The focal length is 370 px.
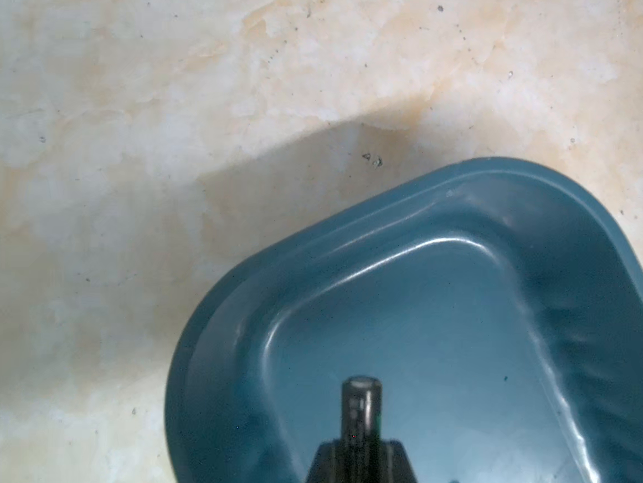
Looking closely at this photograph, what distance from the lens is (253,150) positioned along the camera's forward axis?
20.0 centimetres

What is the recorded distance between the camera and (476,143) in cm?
19.0

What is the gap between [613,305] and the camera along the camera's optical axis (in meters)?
0.126

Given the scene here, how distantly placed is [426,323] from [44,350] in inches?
7.27

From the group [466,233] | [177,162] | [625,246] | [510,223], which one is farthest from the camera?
[177,162]

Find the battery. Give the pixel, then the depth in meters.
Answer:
(360, 422), 0.086 meters

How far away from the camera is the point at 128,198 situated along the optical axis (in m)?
0.203

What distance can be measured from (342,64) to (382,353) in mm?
143

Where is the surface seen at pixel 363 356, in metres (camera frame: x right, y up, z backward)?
(0.021, -0.052, -0.178)

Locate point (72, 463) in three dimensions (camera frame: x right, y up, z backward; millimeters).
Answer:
(-114, -98, -190)

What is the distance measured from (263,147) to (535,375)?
0.175 m

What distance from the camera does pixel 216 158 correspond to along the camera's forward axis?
0.661 feet

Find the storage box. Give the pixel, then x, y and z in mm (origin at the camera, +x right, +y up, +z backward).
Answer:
(599,329), at (115, -34, -138)

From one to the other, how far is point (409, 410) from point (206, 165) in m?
0.153

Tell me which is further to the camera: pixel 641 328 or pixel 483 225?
pixel 483 225

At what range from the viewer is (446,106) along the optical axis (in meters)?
0.194

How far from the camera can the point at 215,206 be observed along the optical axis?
0.651 ft

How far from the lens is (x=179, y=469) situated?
4.81 inches

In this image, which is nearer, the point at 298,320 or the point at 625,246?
the point at 625,246

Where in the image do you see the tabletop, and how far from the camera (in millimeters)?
(139, 87), 210 millimeters
